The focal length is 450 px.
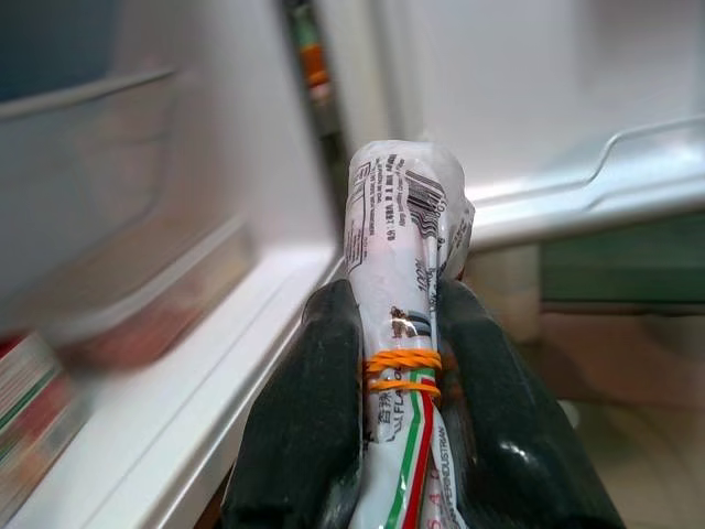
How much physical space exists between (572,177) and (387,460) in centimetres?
37.8

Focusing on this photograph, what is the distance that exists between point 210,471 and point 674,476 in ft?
3.184

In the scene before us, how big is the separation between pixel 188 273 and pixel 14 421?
0.143 meters

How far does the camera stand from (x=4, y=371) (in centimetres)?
21.8

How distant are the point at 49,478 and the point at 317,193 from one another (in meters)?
0.296

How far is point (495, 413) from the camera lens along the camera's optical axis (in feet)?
0.192

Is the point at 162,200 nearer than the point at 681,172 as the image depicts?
No

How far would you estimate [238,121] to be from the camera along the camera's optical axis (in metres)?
0.418

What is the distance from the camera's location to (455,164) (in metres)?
0.123

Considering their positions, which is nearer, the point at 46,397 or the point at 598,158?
the point at 46,397

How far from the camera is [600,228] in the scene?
372 mm

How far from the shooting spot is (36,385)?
0.766ft

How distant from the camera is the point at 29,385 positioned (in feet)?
0.753

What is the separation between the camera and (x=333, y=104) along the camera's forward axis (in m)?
0.389

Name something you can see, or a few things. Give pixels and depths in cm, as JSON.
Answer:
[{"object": "white wrapped roll", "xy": [399, 236], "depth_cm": 9.4}]

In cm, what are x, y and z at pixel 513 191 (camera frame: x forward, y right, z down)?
(38.8, 13.7, -6.4)

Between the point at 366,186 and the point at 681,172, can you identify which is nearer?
the point at 366,186

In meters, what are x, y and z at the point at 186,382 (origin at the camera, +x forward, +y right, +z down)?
(0.288, -0.109, 0.076)
